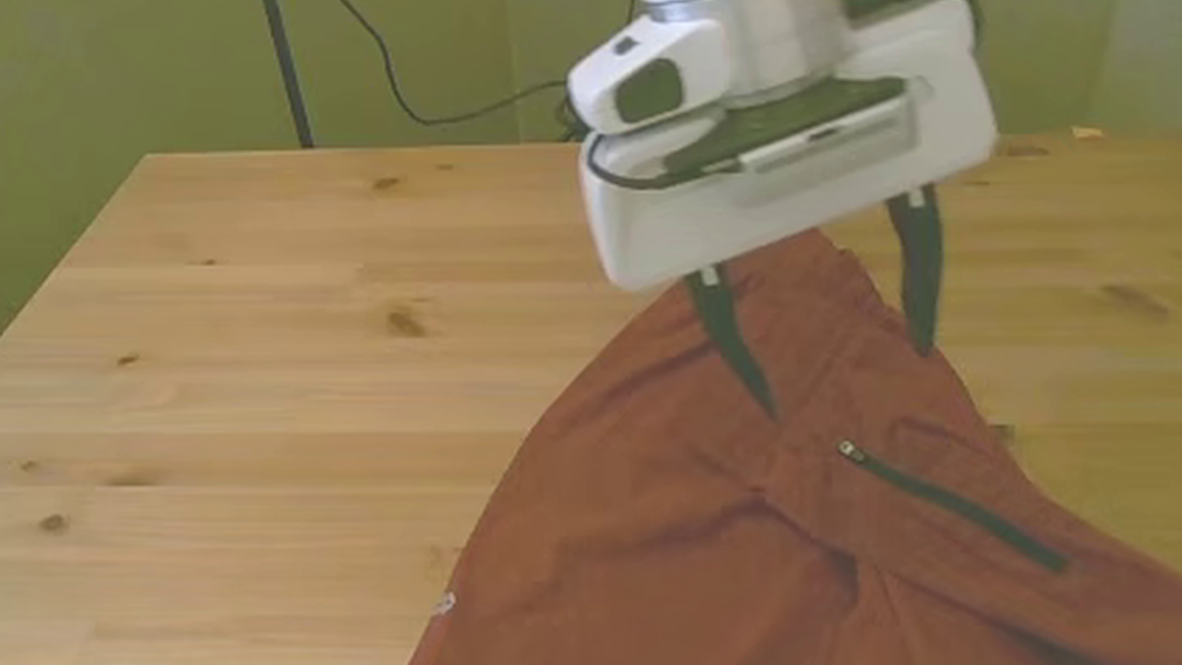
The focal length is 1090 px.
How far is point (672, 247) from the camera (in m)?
0.511
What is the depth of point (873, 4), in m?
0.503
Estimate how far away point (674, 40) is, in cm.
47.1
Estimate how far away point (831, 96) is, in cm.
50.1
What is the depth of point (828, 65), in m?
0.475
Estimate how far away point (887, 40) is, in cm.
49.9
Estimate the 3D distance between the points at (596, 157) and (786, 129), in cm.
9.0
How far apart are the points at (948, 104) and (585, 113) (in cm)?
17.3
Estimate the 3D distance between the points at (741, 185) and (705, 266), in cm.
4.5
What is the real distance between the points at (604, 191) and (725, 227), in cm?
6.3
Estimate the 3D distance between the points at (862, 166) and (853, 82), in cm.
4.1
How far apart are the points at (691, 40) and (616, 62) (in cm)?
4.7
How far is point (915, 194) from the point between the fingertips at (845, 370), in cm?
10.3
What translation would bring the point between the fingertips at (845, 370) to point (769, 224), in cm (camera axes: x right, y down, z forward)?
-4.7, -7.7, -5.5
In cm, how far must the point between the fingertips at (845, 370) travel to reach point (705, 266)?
10.6
